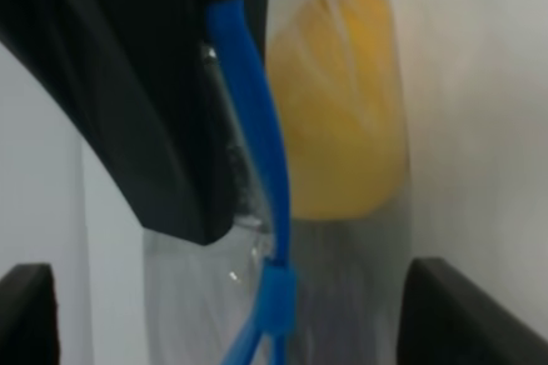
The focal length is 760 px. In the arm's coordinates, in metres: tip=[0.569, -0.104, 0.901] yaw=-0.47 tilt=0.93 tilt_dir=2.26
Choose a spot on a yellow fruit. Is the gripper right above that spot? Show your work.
Yellow fruit: pixel (342, 113)
Where the gripper would land: (233, 314)
Error right in the picture ≈ -0.064 m (as if seen from straight overhead; perspective puts the point's pixel right of the landing spot)
Error up in the picture ≈ 0.027 m
Picture right, in the arm's axes = (cos(yaw), sin(yaw)) = (cos(-0.47), sin(-0.47)) = (0.892, -0.453)
Picture up, in the arm's axes = (-sin(yaw), cos(yaw)) = (0.453, 0.892)
Move = error right · picture right + error up · picture up = -0.064 · (0.892, -0.453) + 0.027 · (0.453, 0.892) = (-0.045, 0.053) m
Target = tip + move = (0.569, -0.104) + (-0.045, 0.053) = (0.524, -0.051) m
Length of the move = √((-0.045)² + 0.053²) = 0.070 m
Lined up (within 0.02 m)? 0.070 ≥ 0.02, so no
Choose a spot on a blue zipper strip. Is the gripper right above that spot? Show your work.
Blue zipper strip: pixel (255, 139)
Where the gripper would land: (233, 314)
Error right in the picture ≈ 0.005 m
Error up in the picture ≈ 0.030 m
Picture right, in the arm's axes = (cos(yaw), sin(yaw)) = (cos(-0.47), sin(-0.47)) = (0.892, -0.453)
Picture up, in the arm's axes = (-sin(yaw), cos(yaw)) = (0.453, 0.892)
Move = error right · picture right + error up · picture up = 0.005 · (0.892, -0.453) + 0.030 · (0.453, 0.892) = (0.018, 0.024) m
Target = tip + move = (0.569, -0.104) + (0.018, 0.024) = (0.587, -0.080) m
Length of the move = √(0.018² + 0.024²) = 0.030 m
Lined up (within 0.02 m)? 0.030 ≥ 0.02, so no
